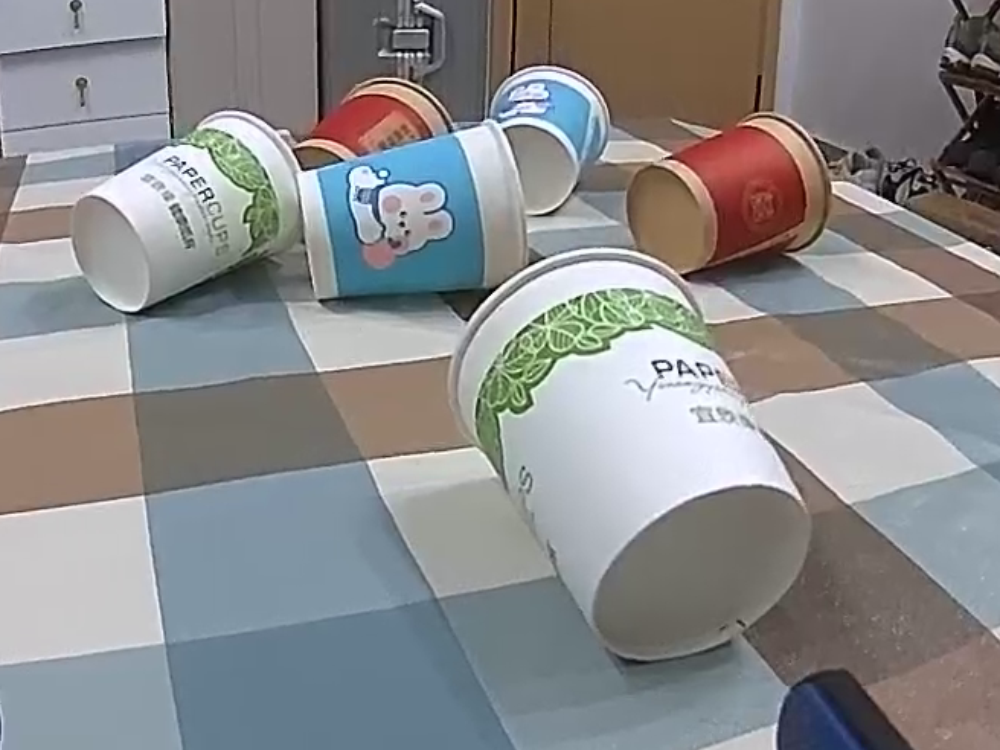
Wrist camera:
The longest visible dimension of the blue bunny cup at (423,215) is 0.087 m.
